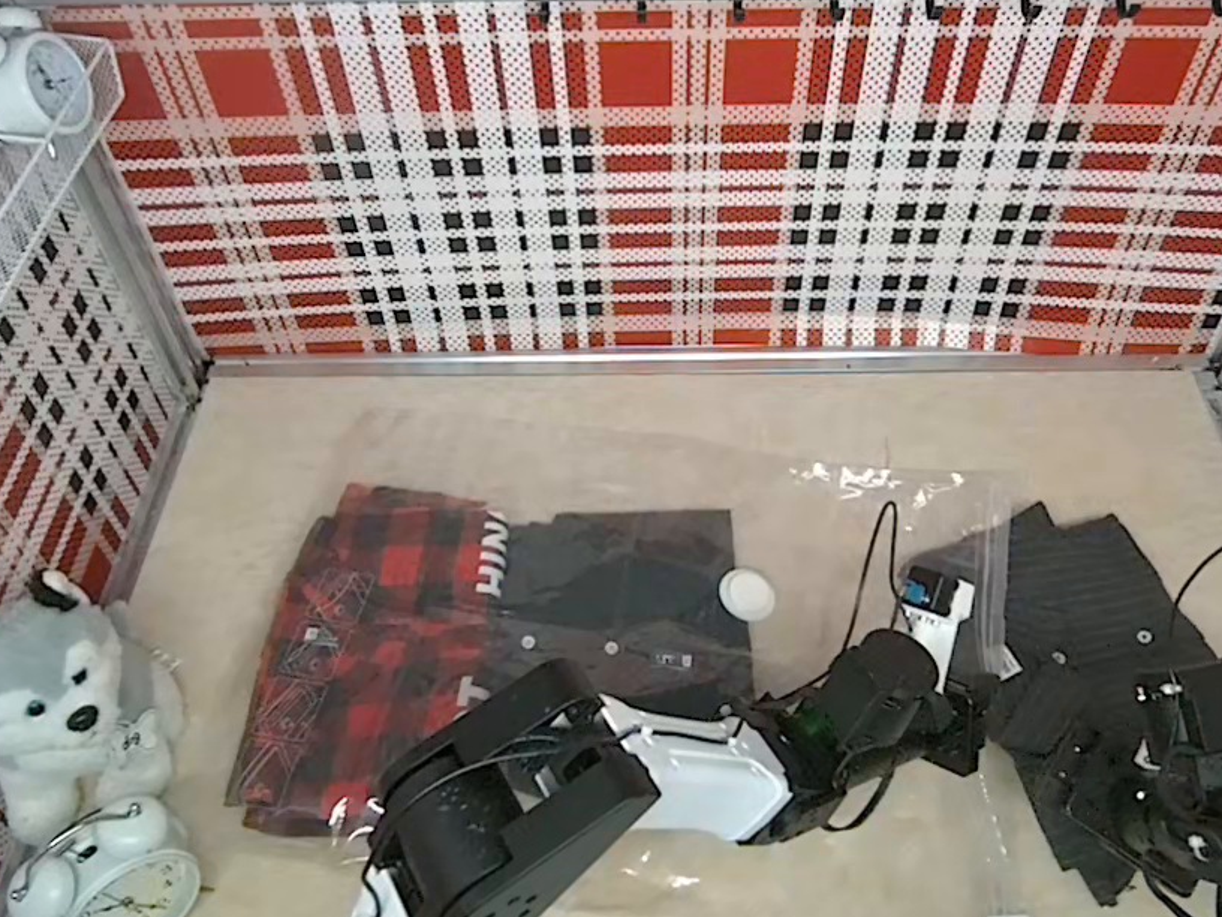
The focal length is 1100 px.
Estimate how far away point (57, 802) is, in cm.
87.5
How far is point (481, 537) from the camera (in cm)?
104.4
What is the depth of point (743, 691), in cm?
96.1
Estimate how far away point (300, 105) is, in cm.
102.9
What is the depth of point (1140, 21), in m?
0.982
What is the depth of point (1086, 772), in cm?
76.4
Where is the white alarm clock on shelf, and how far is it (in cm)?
(17, 75), 81.0 cm
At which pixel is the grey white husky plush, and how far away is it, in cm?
(72, 712), 78.4 cm
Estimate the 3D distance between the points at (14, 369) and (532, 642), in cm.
51.2
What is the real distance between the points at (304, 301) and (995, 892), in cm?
91.5
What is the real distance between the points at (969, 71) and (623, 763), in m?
0.763
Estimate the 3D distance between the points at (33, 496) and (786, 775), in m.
0.719
